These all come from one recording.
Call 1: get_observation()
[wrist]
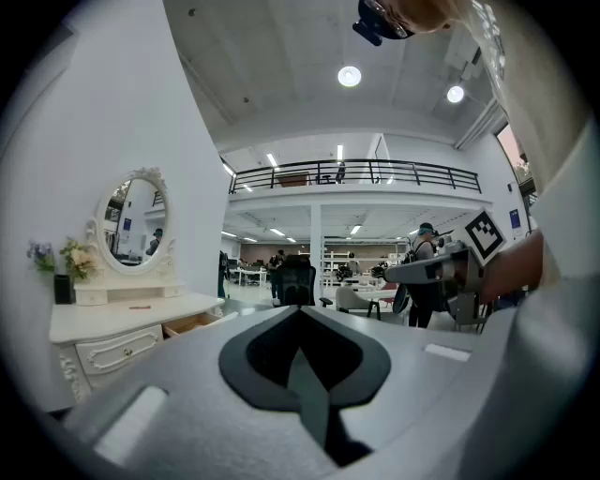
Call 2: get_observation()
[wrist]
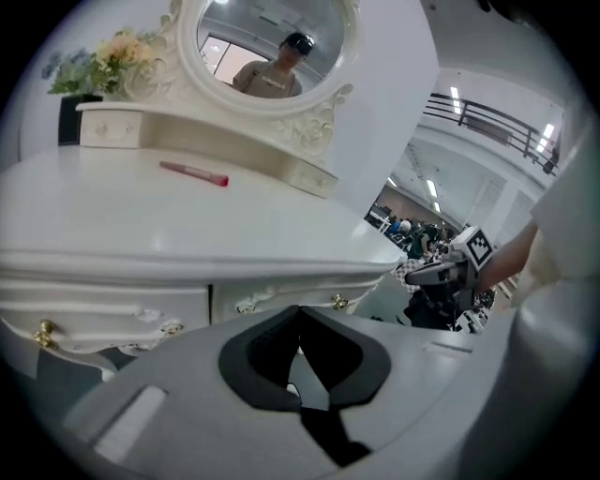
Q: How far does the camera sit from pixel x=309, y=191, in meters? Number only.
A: 0.42
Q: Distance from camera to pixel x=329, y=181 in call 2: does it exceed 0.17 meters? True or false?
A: true
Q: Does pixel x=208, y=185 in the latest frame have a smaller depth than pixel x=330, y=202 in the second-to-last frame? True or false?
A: true
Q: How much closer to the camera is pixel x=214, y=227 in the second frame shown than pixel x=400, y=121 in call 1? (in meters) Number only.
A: 2.78
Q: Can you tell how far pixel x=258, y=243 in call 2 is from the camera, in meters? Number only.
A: 0.12
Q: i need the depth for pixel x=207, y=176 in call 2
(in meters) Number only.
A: 0.17
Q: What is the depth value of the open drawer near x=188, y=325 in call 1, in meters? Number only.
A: 0.66
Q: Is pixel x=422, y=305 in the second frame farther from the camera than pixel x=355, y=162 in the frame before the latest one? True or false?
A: false
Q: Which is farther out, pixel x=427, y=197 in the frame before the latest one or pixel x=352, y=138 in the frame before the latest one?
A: pixel x=352, y=138 in the frame before the latest one
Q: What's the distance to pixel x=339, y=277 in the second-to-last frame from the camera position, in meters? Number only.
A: 2.97
